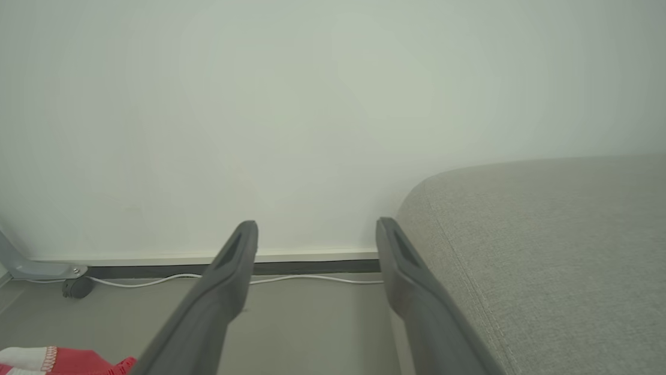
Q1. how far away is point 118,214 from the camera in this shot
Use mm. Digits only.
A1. 656

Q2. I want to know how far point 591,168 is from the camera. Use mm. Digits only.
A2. 387

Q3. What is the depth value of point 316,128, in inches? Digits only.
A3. 22.0

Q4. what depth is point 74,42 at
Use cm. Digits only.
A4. 47.2

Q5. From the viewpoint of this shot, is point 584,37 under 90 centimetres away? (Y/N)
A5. Y.

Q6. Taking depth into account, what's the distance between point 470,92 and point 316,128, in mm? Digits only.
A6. 274

